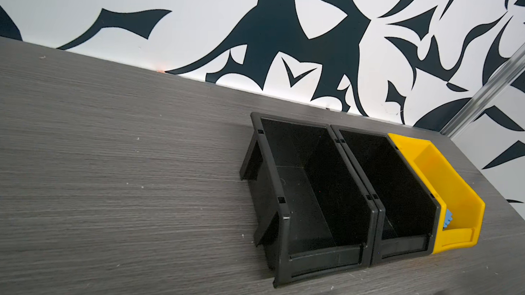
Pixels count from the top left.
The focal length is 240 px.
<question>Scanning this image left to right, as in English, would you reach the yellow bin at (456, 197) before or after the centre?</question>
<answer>after</answer>
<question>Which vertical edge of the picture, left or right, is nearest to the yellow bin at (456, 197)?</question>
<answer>right</answer>
